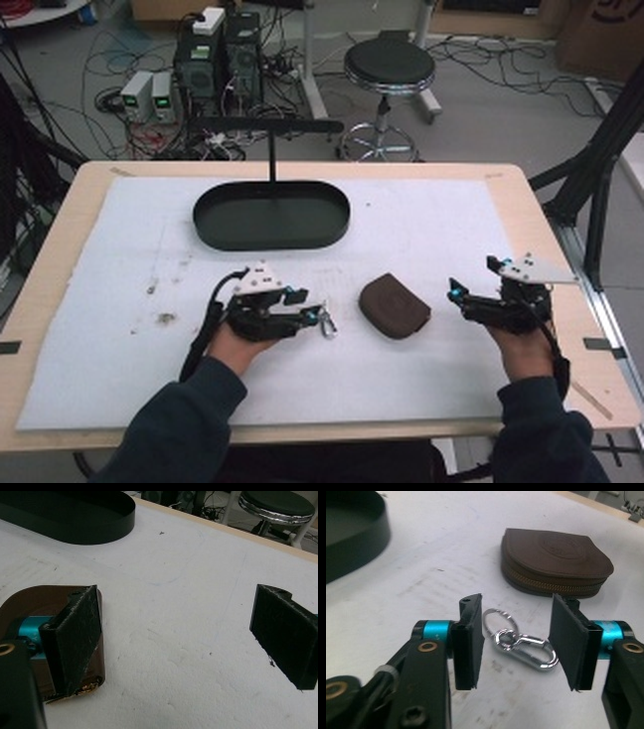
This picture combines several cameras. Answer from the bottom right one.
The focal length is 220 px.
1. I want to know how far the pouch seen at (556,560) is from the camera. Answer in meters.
I'd estimate 0.195 meters.
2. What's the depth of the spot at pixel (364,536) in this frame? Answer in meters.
It's roughly 0.186 meters from the lens.
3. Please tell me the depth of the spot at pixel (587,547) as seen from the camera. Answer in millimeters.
220 millimeters, roughly.
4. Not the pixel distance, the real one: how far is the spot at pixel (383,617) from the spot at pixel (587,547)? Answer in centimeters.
That's roughly 20.3 centimeters.
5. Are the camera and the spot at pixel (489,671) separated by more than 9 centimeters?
yep
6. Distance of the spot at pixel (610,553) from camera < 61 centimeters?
yep
